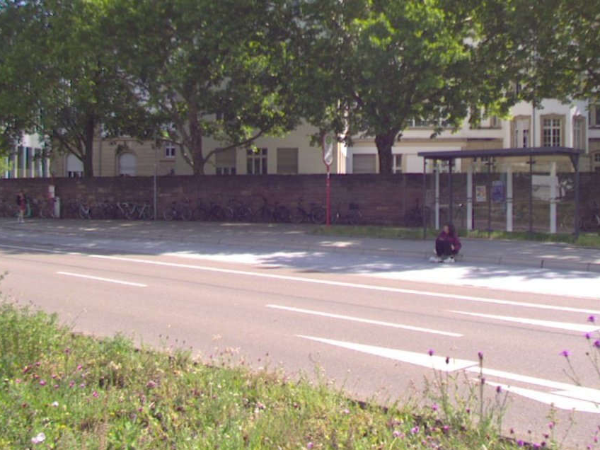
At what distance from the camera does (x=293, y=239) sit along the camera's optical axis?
2258cm

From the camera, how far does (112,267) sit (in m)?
15.4

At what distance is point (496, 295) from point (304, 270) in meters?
5.37

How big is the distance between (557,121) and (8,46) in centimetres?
3941

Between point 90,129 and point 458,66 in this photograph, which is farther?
point 90,129

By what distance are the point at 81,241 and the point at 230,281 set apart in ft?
48.1

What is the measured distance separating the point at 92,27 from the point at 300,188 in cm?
1104

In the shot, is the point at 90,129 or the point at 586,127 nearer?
the point at 90,129

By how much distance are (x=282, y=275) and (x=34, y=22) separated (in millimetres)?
24167

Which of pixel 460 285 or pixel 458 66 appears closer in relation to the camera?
pixel 460 285

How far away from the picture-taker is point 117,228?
3048 cm

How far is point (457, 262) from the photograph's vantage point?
656 inches

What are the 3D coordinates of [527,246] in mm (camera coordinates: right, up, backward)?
(5948, -546, -18407)

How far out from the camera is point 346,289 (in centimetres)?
1219

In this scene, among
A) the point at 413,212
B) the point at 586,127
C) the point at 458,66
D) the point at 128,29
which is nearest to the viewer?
the point at 458,66

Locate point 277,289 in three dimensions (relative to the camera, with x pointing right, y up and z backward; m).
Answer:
(-0.36, -1.02, -11.77)

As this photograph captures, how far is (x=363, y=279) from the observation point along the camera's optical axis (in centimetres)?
1390

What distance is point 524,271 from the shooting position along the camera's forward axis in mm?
14951

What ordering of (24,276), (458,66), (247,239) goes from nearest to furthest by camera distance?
(24,276) < (247,239) < (458,66)

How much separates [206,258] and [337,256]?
346 centimetres

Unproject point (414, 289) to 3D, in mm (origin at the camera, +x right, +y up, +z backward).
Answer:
(1988, -1079, -12228)

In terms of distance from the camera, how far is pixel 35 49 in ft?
109

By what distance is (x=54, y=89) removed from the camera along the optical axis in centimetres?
3426
